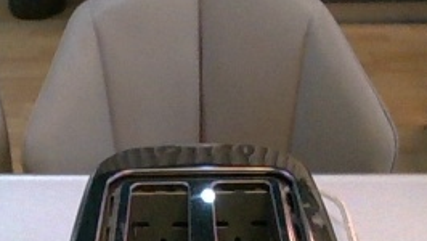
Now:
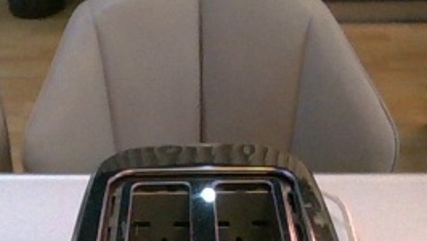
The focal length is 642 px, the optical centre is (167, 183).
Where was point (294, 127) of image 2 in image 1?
[294, 128]
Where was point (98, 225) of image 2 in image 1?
[97, 226]
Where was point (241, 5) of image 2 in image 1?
[240, 6]
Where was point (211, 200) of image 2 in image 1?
[210, 200]
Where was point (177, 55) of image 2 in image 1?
[176, 56]
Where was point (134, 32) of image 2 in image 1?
[133, 33]
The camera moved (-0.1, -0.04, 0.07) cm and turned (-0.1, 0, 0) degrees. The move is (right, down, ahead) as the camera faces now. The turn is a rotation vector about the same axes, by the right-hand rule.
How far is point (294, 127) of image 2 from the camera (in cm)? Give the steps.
Match in image 1: (294, 128)
Lens distortion: small
Without the rotation = (294, 128) rotated by (0.1, 0, 0) degrees = (294, 127)
Disparity in x = 294 - 294 = 0 px, too small to triangulate
Estimated depth: about 91.7 cm
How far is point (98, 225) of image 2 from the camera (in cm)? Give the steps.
Match in image 1: (97, 226)
Lens distortion: small
Without the rotation = (97, 226) rotated by (0.1, 0, 0) degrees = (97, 225)
Disparity in x = 97 - 98 = -1 px, too small to triangulate
Estimated depth: about 38.7 cm
